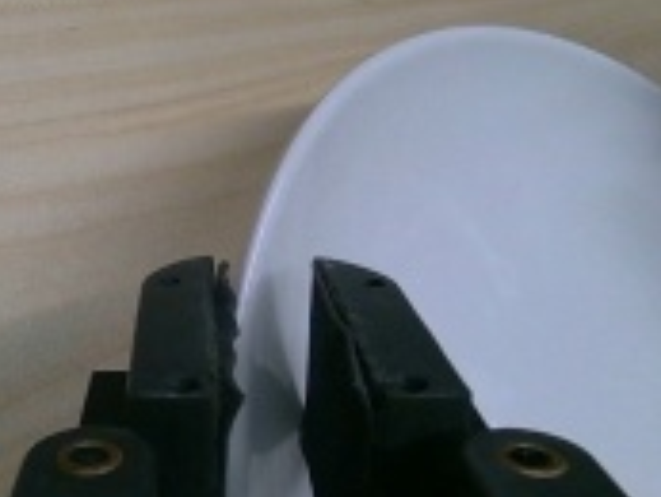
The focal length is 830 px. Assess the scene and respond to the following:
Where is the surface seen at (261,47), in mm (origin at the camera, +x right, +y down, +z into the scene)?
(-17, -47, 197)

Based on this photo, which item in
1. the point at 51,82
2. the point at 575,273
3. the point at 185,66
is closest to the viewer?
the point at 51,82

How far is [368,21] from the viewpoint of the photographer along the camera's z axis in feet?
0.755

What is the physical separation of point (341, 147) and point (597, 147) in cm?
7.9

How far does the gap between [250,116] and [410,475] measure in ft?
0.394

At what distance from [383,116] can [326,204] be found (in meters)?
0.027

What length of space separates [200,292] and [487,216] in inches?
4.07

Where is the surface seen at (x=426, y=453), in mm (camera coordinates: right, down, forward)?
(8, 18, 76)

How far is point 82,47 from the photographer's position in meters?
0.163

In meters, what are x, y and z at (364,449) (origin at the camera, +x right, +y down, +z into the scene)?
(0.003, 0.018, 0.077)

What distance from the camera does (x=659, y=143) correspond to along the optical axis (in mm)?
206

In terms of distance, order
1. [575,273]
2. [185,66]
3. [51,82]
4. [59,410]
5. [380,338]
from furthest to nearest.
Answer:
1. [575,273]
2. [185,66]
3. [51,82]
4. [59,410]
5. [380,338]

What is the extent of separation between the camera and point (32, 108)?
14.8cm

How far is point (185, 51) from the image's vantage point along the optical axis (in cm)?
18.1

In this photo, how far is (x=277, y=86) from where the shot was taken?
0.636 feet

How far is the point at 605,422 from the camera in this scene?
0.198m

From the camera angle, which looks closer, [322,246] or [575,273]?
[322,246]

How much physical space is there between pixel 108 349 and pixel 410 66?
80mm

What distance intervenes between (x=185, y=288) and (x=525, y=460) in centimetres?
4.3

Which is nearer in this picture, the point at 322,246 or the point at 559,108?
the point at 322,246

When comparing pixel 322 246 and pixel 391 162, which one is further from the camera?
pixel 391 162

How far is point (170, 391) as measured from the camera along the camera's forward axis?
0.075 m

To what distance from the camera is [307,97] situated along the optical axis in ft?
0.650
